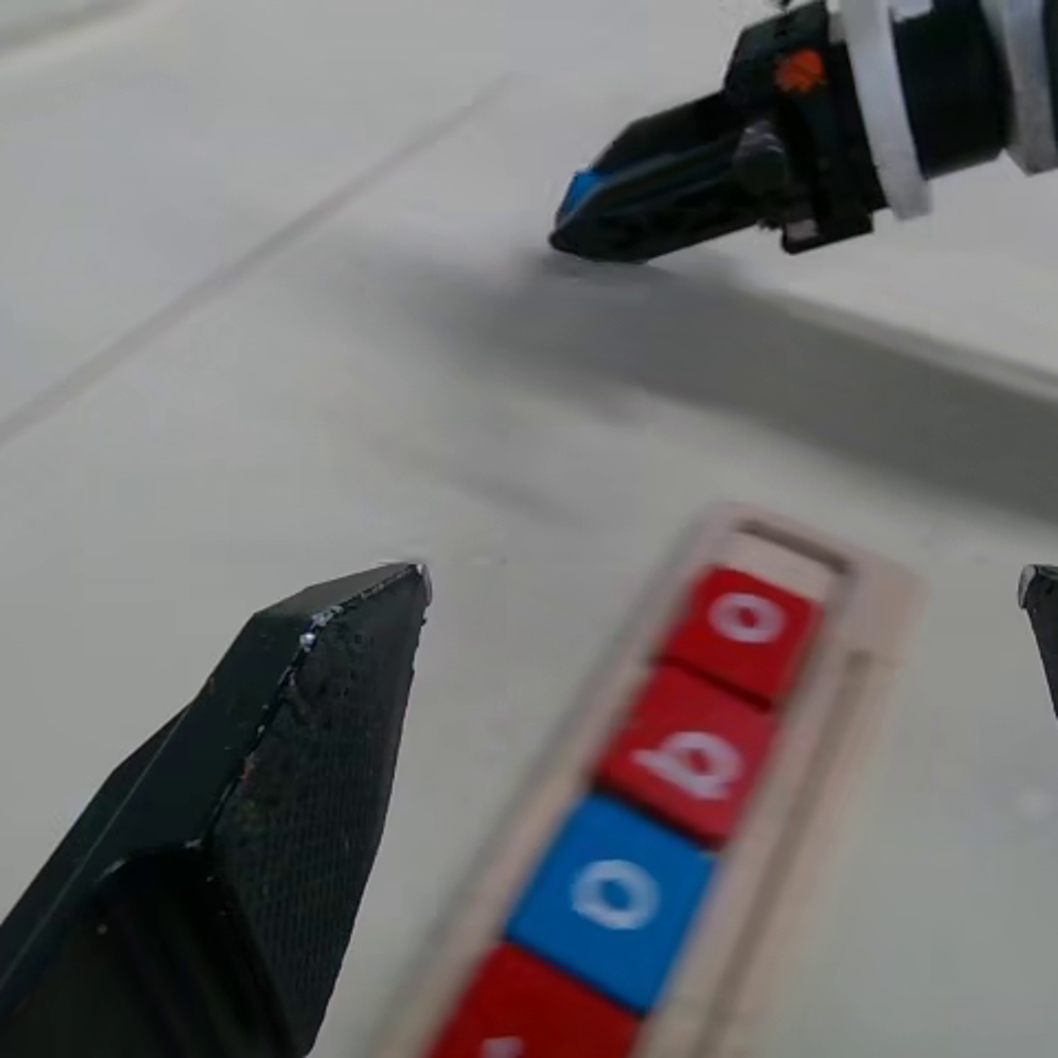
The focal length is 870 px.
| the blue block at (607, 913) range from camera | 0.160 m |
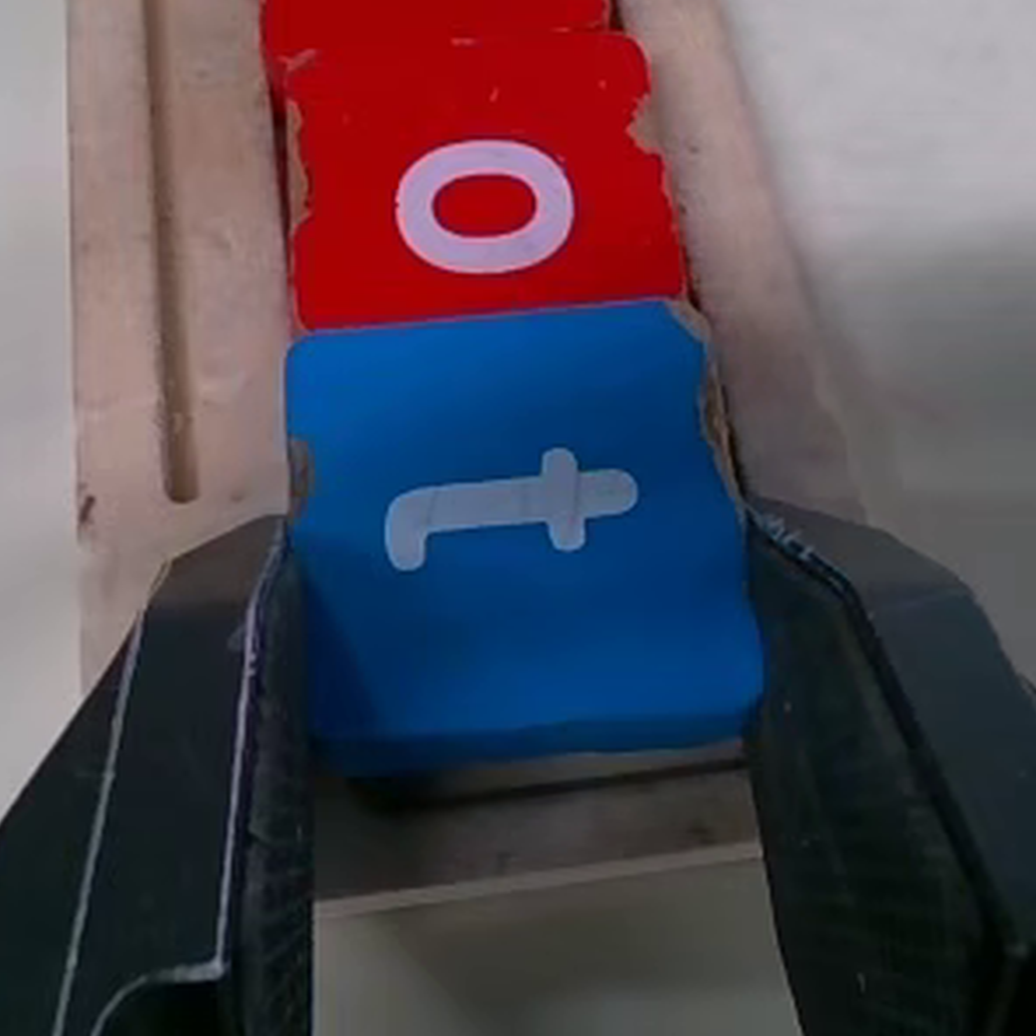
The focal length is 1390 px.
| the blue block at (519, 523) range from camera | 0.092 m |
